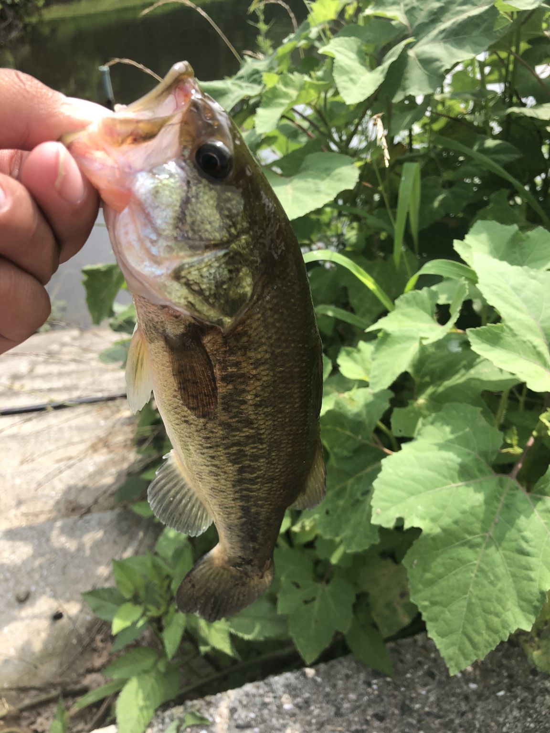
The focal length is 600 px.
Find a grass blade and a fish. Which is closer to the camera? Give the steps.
Grass blade: at (407, 208), depth ≈ 38.7 cm
Fish: at (212, 329), depth ≈ 24.9 cm
Depths: 24.9 < 38.7
Closer to the camera: fish
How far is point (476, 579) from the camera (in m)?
0.293
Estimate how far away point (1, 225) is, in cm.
22.8
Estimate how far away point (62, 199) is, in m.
0.232
